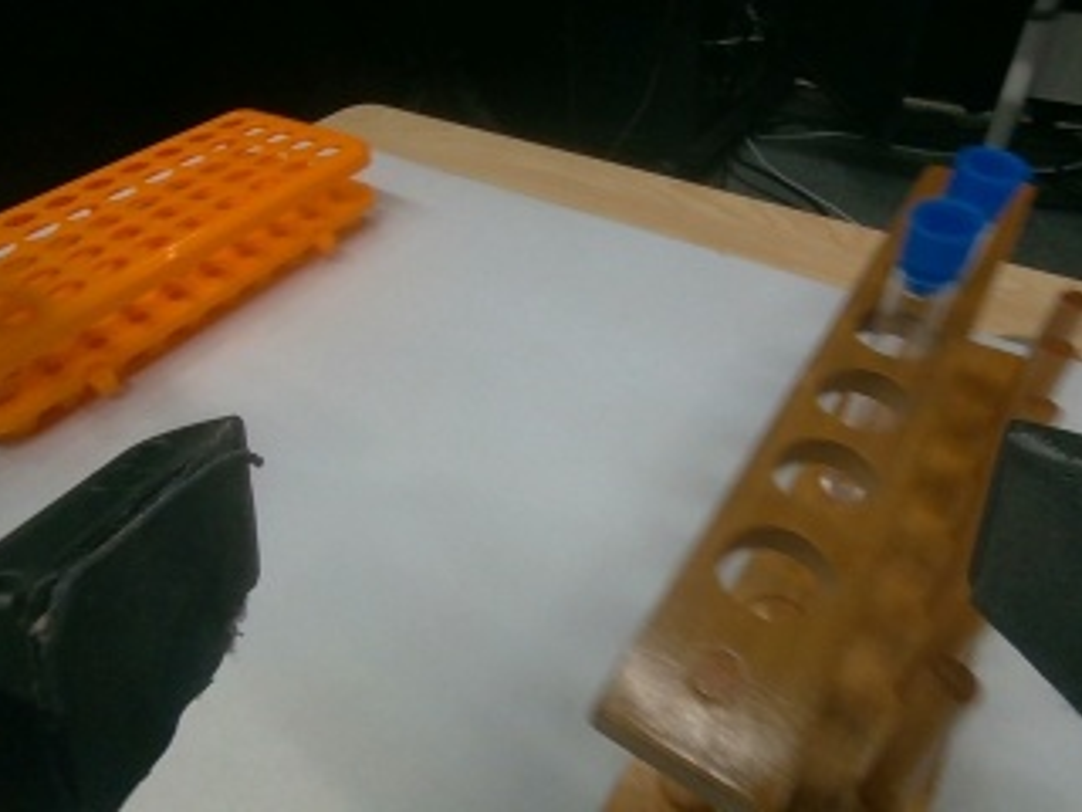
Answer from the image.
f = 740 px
What width must the gripper clear to close on the blue cap located at column 941, row 228? about 1.4 centimetres
how long the blue cap located at column 941, row 228 in real life about 2.2 centimetres
depth from camera for the orange rack located at column 96, row 272 about 33.7 centimetres
Find which of the wooden tube rack located at column 789, row 691 and the blue cap located at column 941, row 228 lies farther from the camera. the blue cap
